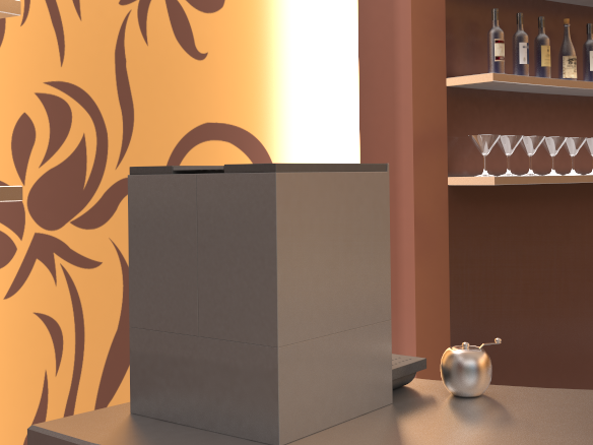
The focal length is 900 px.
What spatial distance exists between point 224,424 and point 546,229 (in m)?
3.34

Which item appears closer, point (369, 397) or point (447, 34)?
point (369, 397)

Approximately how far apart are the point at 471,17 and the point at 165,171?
117 inches

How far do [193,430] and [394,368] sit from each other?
32 cm

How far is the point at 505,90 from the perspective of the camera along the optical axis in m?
4.04

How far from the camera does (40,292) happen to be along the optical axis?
327cm

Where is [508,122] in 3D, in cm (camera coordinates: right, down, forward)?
(97, -46, 406)

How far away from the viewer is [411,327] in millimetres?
4931

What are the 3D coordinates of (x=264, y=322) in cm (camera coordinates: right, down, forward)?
(-4, 12, 110)

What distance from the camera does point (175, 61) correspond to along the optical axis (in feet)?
12.1

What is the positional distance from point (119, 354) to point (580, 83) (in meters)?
2.29

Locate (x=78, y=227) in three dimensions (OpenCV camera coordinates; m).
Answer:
(-0.81, 0.02, 3.38)

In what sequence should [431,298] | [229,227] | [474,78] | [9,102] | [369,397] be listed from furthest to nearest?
[431,298]
[474,78]
[9,102]
[369,397]
[229,227]

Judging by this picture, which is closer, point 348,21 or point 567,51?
point 567,51

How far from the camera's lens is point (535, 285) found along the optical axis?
4.20 metres

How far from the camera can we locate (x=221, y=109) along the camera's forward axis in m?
3.88

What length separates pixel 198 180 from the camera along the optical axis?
1165 mm

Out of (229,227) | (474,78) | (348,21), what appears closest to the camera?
(229,227)

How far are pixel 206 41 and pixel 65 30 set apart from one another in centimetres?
69

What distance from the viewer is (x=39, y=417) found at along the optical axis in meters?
3.29

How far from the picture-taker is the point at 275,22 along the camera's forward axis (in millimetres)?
4108

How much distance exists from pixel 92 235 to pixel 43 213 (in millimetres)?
226

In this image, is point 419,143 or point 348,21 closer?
point 419,143
